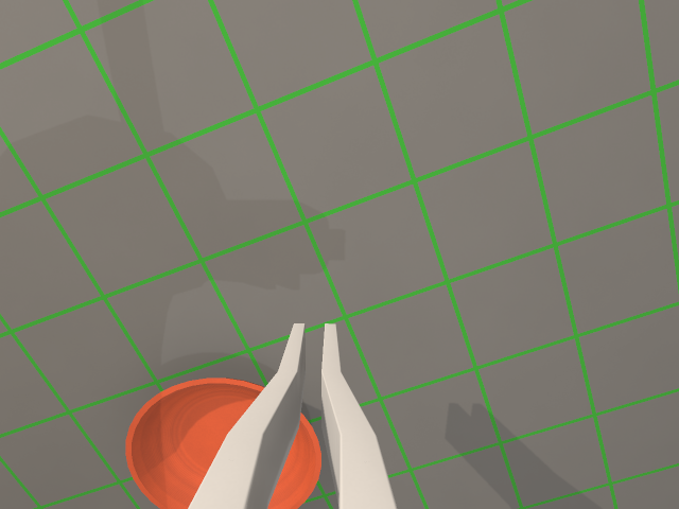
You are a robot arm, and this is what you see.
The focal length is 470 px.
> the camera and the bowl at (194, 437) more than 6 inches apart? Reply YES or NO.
YES.
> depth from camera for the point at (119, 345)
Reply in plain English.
9.5 inches.
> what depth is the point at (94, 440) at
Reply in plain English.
It's about 10.3 inches away.
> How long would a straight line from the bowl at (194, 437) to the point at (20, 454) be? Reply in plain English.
About 4.0 inches.
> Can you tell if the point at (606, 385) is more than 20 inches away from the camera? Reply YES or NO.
NO.
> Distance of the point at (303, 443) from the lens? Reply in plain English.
9.8 inches, roughly.
